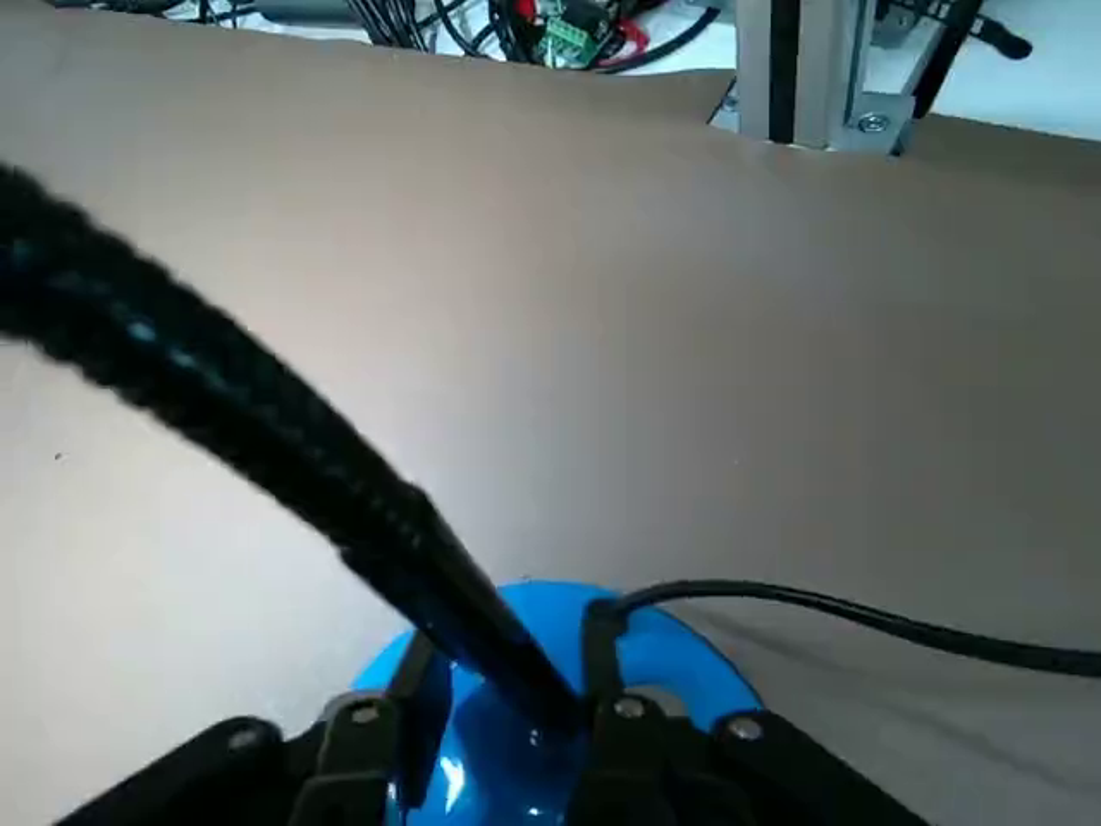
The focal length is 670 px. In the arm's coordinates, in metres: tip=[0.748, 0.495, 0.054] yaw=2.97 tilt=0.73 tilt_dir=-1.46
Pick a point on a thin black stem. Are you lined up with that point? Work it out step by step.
Thin black stem: pixel (239, 424)
Spot straight below the gripper: (539, 668)
Offset right in the picture ≈ 0.011 m (measured parallel to the ground, though from here the point appears left of the landing spot)
Offset up in the picture ≈ -0.010 m (measured parallel to the ground, though from here the point appears above the landing spot)
Picture right, in the arm's axes = (cos(yaw), sin(yaw)) = (cos(2.97), sin(2.97)) = (-0.985, 0.171)
Picture up, in the arm's axes = (-sin(yaw), cos(yaw)) = (-0.171, -0.985)
Move = offset right × picture right + offset up × picture up = 0.011 × (-0.985, 0.171) + (-0.010) × (-0.171, -0.985) = (-0.009, 0.012) m
Goal = tip + move = (0.748, 0.495) + (-0.009, 0.012) = (0.739, 0.507) m
Length of the move = √((-0.009)² + 0.012²) = 0.015 m
Lined up (within 0.02 m)? 0.015 < 0.02, so yes
